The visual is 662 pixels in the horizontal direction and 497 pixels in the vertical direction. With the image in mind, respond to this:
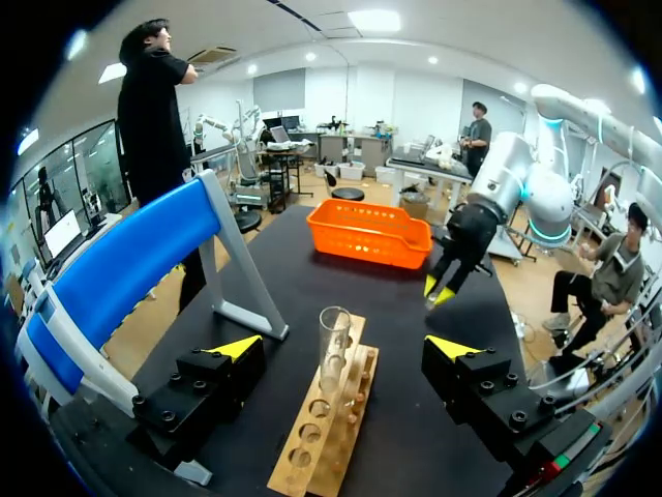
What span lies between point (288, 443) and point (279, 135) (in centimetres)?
268.3

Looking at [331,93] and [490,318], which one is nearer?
[490,318]

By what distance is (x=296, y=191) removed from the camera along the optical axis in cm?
304.1

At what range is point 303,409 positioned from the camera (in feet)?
0.604

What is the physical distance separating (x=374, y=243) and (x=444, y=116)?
16.633 ft

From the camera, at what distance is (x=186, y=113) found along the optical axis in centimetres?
295.3

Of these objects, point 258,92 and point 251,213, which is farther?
point 258,92

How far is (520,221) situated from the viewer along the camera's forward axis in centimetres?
284.6

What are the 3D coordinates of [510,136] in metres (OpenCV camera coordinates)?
(0.328, -0.240, 0.281)

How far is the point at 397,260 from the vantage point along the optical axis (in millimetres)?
498

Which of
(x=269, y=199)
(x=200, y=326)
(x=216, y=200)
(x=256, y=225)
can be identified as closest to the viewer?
(x=216, y=200)

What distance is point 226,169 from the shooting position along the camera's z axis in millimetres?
4526

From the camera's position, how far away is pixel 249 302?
1.332 feet

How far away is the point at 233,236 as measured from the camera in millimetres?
245

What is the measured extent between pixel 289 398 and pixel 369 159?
13.215 ft

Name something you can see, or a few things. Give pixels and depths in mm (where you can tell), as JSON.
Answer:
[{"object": "rack", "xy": [328, 440]}, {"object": "tube", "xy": [333, 347], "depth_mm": 152}]

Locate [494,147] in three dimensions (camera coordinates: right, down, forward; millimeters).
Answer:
(297, -216, 308)

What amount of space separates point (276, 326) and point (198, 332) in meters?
0.170
